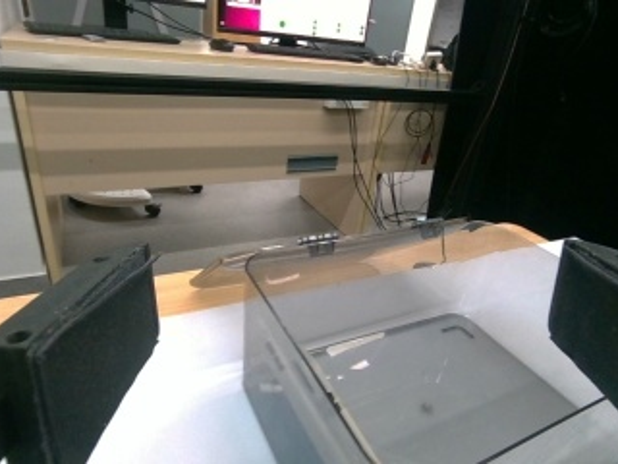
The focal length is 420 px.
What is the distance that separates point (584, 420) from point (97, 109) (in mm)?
1302

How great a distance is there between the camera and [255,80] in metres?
1.018

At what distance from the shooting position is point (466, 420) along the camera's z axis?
0.949 feet

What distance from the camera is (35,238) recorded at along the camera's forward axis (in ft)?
4.108

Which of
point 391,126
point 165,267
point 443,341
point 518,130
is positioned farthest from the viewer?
point 391,126

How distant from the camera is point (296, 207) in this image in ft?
6.995

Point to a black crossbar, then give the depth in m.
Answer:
(170,82), 0.934 m

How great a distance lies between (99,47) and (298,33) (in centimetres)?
79.1

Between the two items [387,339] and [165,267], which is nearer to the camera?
[387,339]

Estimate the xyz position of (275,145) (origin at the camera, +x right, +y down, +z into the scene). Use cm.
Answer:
(-11.9, -30.3, 147.9)

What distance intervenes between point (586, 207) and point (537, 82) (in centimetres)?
42.4

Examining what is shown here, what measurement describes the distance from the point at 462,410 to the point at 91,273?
29.1 centimetres

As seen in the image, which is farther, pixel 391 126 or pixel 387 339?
pixel 391 126

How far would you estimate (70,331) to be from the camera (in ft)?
0.203

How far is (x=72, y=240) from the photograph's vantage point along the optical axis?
162.7cm

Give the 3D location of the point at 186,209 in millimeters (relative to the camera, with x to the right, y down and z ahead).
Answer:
(-579, -105, 1980)

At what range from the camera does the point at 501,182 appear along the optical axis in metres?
1.495

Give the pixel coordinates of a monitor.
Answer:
(294, 18)

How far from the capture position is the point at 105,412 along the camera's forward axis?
2.82 inches
